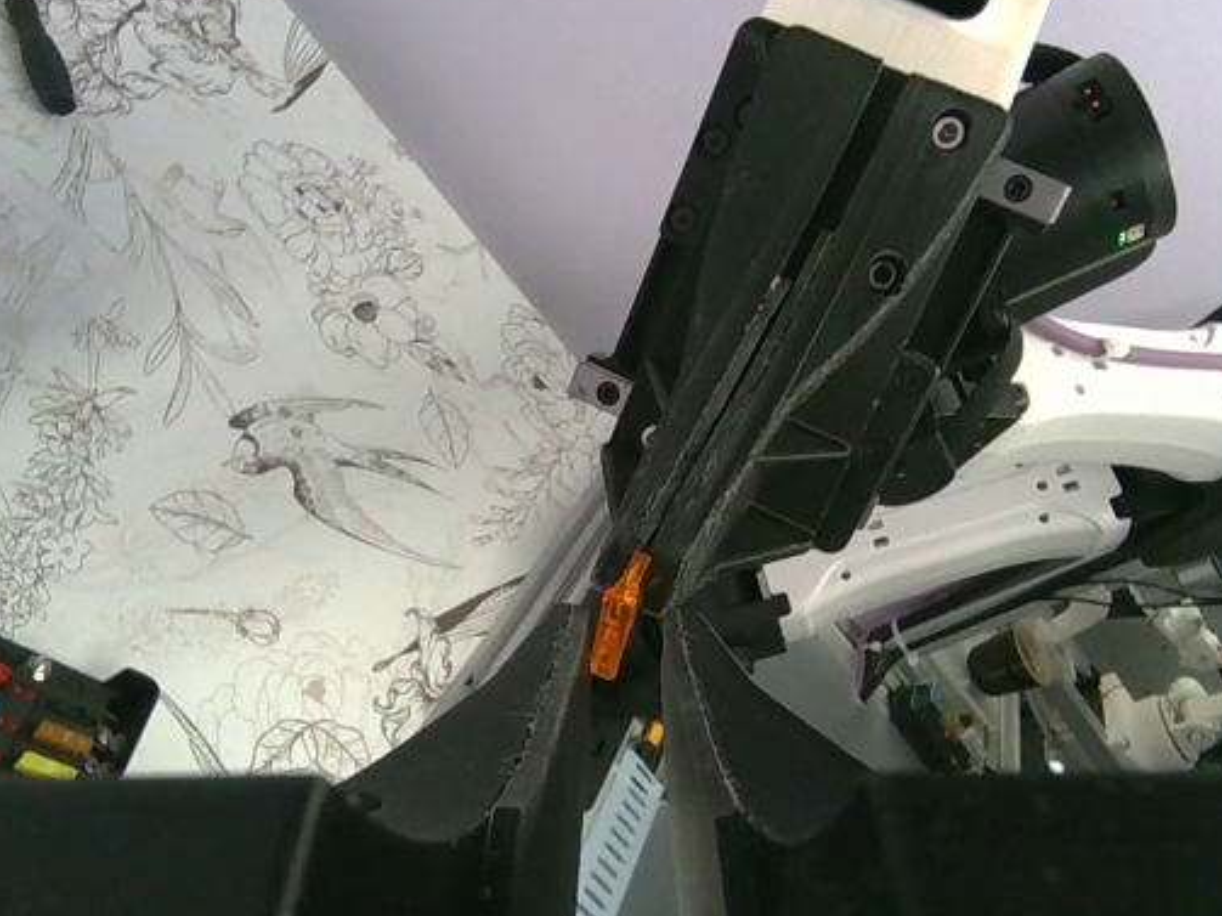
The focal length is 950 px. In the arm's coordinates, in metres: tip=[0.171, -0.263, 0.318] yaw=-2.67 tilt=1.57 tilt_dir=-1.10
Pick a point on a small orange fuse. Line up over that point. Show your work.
Small orange fuse: at (625, 598)
Where the gripper would land: (595, 625)
Error right in the picture ≈ 0.002 m
Error up in the picture ≈ 0.004 m
Picture right, in the arm's axes = (cos(yaw), sin(yaw)) = (cos(-2.67), sin(-2.67)) = (-0.891, -0.454)
Picture up, in the arm's axes = (-sin(yaw), cos(yaw)) = (0.454, -0.891)
Move = error right × picture right + error up × picture up = 0.002 × (-0.891, -0.454) + 0.004 × (0.454, -0.891) = (0.000, -0.004) m
New position = tip + move = (0.171, -0.263) + (0.000, -0.004) = (0.171, -0.267) m
Length of the move = √(0.000² + (-0.004)²) = 0.004 m
Lined up already (within 0.02 m)? 0.004 < 0.02, so yes
